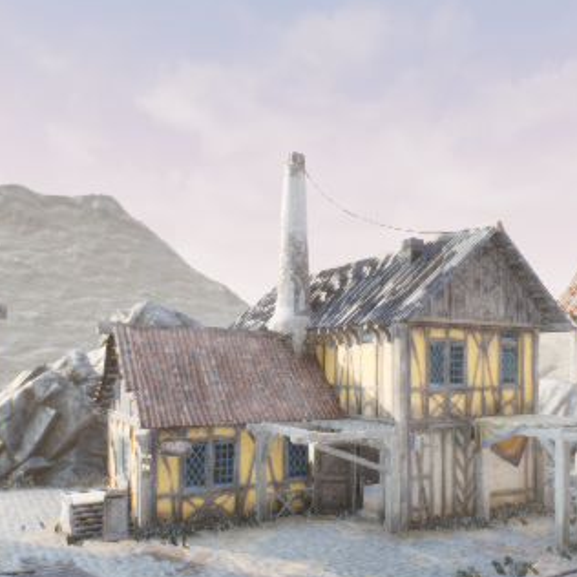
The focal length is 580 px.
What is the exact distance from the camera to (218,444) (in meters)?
16.7

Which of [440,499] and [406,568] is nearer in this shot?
[406,568]

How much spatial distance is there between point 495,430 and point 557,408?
47.0 meters

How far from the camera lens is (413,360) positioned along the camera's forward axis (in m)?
16.5

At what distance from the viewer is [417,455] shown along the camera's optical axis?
1621 centimetres

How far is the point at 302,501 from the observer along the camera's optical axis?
1772 centimetres

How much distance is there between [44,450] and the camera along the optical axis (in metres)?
22.7

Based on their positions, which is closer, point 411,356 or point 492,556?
point 492,556

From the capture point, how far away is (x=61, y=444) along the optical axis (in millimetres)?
22587

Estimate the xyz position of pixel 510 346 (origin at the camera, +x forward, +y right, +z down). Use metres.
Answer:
(18.46, 7.17, 1.97)

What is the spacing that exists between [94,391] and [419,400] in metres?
14.2

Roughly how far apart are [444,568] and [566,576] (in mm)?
2663

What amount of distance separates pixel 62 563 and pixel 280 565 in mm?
5037

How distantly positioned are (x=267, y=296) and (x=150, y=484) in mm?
13684

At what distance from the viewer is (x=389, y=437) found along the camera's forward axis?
1595 centimetres

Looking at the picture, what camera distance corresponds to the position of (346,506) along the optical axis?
57.7 ft

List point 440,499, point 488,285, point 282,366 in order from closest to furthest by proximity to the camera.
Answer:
point 440,499
point 488,285
point 282,366

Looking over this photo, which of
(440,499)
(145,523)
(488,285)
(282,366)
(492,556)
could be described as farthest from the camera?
(282,366)

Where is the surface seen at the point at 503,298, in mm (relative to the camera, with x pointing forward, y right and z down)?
(18157, 6767, 438)

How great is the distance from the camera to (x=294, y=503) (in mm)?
17597

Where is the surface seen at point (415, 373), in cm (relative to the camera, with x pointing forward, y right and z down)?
(1648, 367, 254)

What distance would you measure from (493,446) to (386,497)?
415 cm

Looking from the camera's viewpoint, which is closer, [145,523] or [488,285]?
[145,523]
